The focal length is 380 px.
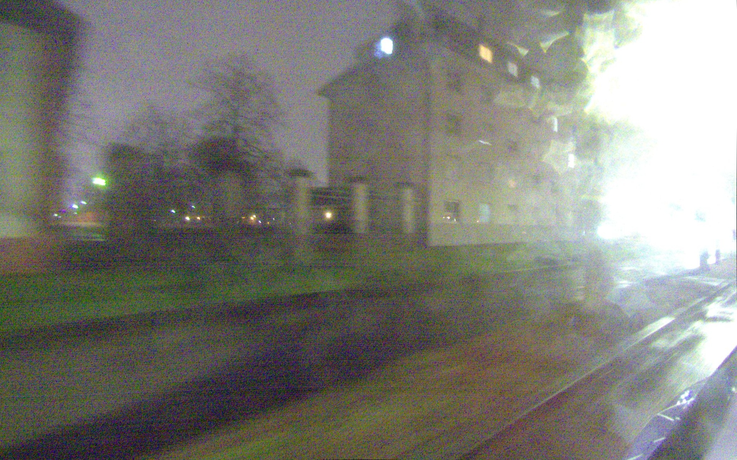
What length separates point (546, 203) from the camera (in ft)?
106

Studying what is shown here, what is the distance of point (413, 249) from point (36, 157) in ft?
47.8

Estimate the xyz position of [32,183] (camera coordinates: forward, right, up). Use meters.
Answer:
(11.06, -9.62, 1.18)

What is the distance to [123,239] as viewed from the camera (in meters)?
12.4

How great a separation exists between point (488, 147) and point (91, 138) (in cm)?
2923

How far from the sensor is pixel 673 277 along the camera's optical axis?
1081 cm

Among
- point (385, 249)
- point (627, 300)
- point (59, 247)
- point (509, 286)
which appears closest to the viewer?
point (627, 300)

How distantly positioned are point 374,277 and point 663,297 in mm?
6066

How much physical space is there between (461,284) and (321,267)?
420 centimetres

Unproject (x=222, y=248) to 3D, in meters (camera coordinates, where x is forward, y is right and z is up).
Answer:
(14.54, -5.40, -0.86)

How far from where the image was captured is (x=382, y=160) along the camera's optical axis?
25785 mm

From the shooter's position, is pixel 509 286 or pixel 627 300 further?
pixel 509 286

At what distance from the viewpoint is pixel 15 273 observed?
30.0 feet

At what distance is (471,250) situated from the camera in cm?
1919

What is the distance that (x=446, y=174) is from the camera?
77.0ft

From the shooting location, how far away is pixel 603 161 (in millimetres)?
6000

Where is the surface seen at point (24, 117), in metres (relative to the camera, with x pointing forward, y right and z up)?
(10.93, -9.73, 3.00)

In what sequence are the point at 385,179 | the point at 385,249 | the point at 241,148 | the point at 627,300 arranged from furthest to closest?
1. the point at 241,148
2. the point at 385,179
3. the point at 385,249
4. the point at 627,300

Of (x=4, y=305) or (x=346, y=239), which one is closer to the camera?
(x=4, y=305)

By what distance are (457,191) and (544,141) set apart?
12848mm

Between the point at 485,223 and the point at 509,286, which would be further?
the point at 485,223

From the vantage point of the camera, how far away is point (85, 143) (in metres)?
26.7

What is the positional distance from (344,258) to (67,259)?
8.18 m
